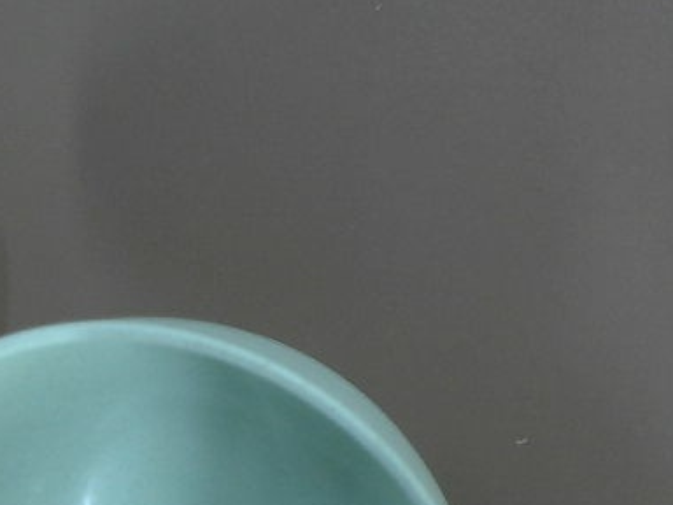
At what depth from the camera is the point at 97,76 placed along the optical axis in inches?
13.13

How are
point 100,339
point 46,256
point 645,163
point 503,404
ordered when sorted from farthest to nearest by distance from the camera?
point 46,256 > point 503,404 > point 645,163 > point 100,339

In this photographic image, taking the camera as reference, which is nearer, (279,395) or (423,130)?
(279,395)

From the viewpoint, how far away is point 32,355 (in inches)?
7.52

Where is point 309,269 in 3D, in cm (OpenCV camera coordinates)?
(-1.0, 0.6, 31.8)

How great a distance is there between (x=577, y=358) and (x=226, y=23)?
186mm

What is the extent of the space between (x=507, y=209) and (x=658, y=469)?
0.362 ft

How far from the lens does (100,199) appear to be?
13.29 inches

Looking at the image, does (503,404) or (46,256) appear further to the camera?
(46,256)

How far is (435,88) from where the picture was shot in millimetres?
299

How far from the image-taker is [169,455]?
209 millimetres

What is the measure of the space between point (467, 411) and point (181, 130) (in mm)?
157

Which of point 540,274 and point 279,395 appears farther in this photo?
point 540,274

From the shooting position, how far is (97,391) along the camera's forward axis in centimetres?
19.8

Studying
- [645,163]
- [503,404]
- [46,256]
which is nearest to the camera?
[645,163]

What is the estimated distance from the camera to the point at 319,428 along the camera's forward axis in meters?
0.21

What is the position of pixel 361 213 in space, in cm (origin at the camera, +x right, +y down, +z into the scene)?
(1.0, -1.5, 31.1)

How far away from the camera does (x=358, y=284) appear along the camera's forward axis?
0.31m

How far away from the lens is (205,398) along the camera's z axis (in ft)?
0.67

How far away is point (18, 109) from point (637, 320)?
260 millimetres

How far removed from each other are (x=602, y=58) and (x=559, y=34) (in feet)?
0.06

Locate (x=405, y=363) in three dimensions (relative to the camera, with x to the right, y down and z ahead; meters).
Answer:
(0.027, 0.043, 0.311)
